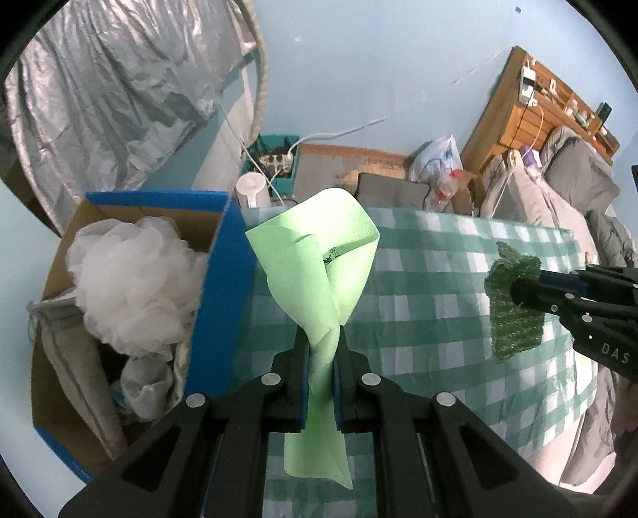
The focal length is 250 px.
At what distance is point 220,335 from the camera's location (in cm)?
18.4

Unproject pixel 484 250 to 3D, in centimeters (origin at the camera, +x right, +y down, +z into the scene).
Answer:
(24.2, -2.4, 29.5)

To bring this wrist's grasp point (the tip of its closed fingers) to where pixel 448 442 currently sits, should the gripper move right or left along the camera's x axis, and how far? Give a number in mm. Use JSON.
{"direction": "right", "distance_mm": 34}

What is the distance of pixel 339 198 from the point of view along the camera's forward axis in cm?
14.1

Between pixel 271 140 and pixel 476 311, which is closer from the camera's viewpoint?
pixel 476 311

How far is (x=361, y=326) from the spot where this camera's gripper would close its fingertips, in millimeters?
134

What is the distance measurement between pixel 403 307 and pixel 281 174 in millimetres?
1030

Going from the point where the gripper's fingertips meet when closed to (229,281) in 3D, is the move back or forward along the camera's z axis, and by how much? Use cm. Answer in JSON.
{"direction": "forward", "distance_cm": 6.8}

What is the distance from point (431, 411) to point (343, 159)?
1411 mm

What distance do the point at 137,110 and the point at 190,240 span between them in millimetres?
317

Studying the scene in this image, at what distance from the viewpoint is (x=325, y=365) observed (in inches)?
3.92

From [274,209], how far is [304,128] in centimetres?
107.6

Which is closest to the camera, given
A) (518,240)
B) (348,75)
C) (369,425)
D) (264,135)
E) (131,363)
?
(369,425)

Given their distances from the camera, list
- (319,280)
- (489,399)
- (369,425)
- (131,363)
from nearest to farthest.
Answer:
(369,425) < (319,280) < (131,363) < (489,399)

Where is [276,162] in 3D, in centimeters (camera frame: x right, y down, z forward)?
(-21.2, -53.5, 115.1)

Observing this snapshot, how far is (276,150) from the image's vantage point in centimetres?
119.0

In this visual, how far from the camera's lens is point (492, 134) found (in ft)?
2.723

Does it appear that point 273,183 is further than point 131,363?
Yes

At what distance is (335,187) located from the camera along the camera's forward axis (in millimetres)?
1220

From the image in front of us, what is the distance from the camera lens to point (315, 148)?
1260 mm

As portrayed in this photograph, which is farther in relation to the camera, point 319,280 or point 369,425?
point 319,280

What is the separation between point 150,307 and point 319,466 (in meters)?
0.157

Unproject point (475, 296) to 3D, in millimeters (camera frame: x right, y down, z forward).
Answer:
(205, 38, 268)

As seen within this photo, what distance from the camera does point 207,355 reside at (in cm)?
15.8

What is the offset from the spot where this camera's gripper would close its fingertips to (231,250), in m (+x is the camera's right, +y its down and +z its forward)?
(-0.071, -0.049, 0.064)

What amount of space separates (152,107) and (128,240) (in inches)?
13.34

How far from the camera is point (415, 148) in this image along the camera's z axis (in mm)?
1196
